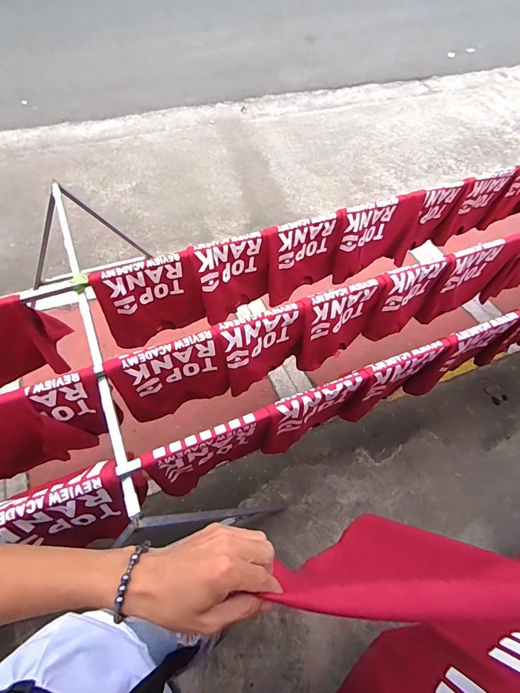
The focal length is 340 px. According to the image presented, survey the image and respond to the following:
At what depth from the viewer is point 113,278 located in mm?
1002

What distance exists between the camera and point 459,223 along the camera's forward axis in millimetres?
1547

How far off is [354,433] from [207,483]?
0.637m

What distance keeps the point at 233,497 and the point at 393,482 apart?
2.117ft

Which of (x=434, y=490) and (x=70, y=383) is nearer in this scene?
(x=70, y=383)

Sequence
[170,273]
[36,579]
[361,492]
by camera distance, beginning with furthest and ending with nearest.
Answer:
[361,492] > [170,273] > [36,579]

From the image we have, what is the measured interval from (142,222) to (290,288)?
125.9cm

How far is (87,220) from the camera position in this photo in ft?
6.851

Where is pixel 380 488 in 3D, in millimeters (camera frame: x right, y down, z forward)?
(479, 566, 1369)

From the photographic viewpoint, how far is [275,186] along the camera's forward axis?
238.2 centimetres

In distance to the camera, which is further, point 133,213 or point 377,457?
point 133,213

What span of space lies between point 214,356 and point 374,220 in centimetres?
81.6

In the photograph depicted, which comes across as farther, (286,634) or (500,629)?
(286,634)

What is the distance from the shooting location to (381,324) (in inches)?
48.09

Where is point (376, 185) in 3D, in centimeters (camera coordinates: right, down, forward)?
(81.9, -113.0, 241.9)

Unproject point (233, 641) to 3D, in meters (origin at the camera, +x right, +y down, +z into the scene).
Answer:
(-0.085, 0.948, 1.109)

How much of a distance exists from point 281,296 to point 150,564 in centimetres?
116.6

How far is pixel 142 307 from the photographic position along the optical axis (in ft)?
3.790

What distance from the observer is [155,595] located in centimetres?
28.4

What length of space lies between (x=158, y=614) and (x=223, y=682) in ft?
3.698

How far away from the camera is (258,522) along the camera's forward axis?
127.6 cm

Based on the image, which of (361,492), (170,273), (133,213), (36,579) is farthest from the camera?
(133,213)

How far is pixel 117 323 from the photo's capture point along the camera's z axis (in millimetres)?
1129
